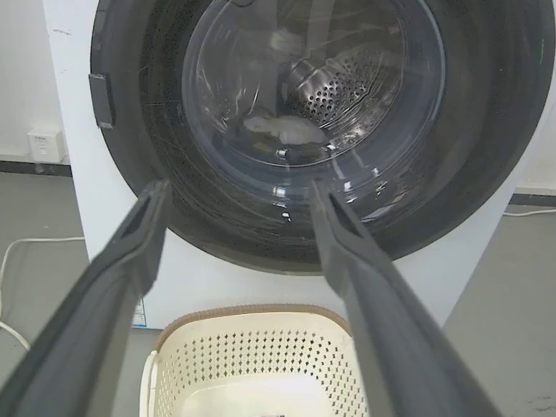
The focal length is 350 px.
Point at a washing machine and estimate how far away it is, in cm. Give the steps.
Position in the image: (290, 52)
Opposite edges: (64, 123), (542, 123)
Apparent size = 542 - 64 = 478 px
Actual size ≈ 55.1 cm
Depth = focal length · actual size / apparent size = 350 · 55.1 / 478 = 40.3 cm
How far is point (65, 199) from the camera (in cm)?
103.0
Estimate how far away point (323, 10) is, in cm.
39.5
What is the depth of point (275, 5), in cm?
39.1
